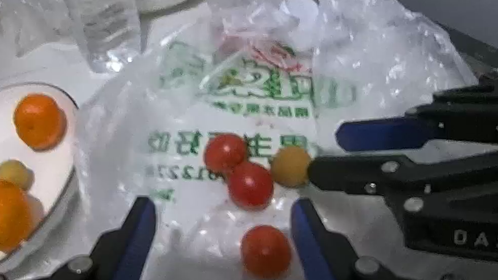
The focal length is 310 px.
Side to side, the width of the red tomato at (x=249, y=181) is about 26 millimeters.
The red tomato at (x=249, y=181) is at a depth of 170 millimeters.
